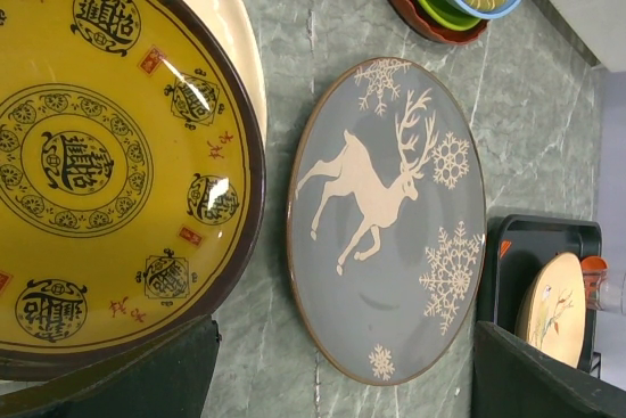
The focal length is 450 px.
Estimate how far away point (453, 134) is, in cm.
34.1
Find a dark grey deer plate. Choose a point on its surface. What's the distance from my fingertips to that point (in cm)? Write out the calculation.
Where the fingertips would meet: at (344, 329), depth: about 14.9 cm
Dark grey deer plate: at (388, 196), depth: about 30.4 cm
Ahead = object depth - fingertip depth = 30.4 - 14.9 = 15.5 cm
Right of the fingertips: about 2.4 cm
Down from the fingertips: about -7.2 cm
Total distance = sqrt(ahead^2 + right^2 + down^2) = sqrt(15.5^2 + 2.4^2 + (-7.2)^2) = 17.3 cm
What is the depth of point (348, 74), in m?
0.248
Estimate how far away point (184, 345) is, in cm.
12.2
